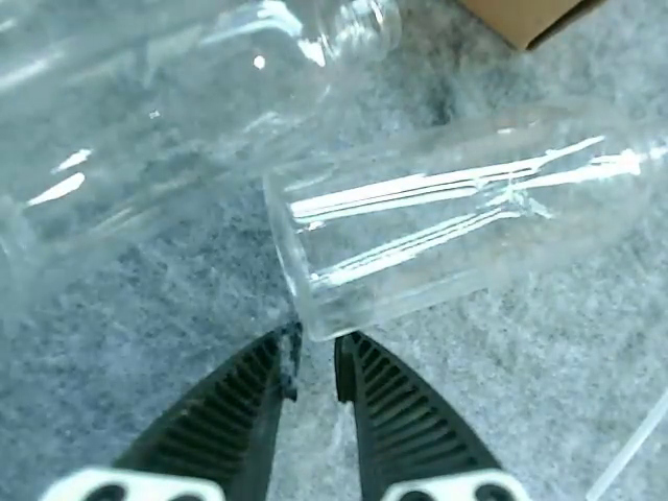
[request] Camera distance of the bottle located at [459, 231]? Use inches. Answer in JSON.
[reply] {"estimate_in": 5.4}
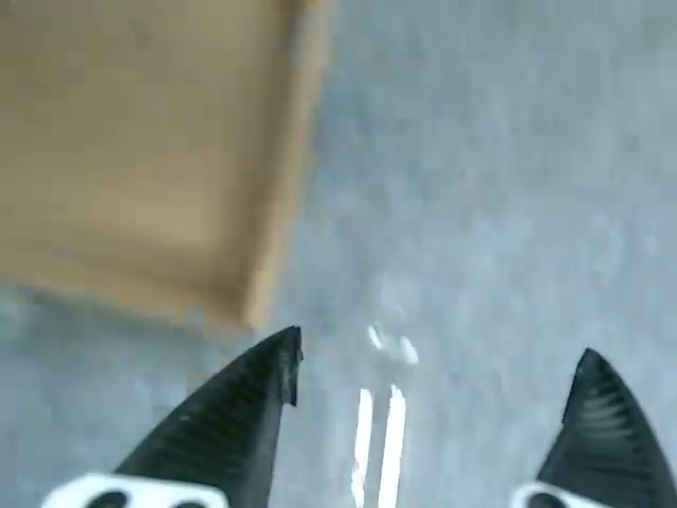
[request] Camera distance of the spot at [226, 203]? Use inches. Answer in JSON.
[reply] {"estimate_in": 7.8}
